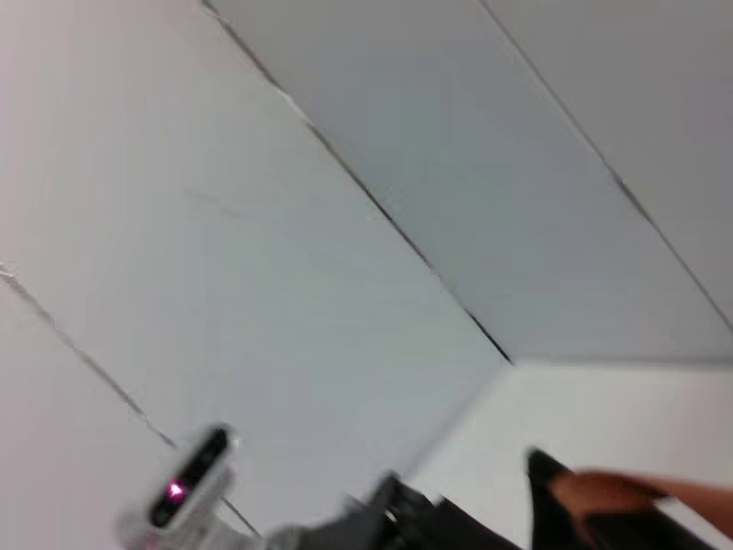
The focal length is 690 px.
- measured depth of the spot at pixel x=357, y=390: 91.8 cm.
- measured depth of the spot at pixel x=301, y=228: 90.7 cm.
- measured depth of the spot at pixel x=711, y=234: 54.3 cm.
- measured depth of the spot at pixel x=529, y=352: 91.6 cm.
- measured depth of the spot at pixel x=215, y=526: 41.1 cm.
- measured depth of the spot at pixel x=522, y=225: 72.8 cm.
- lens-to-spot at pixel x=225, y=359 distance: 86.0 cm.
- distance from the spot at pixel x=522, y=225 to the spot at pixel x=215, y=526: 45.0 cm.
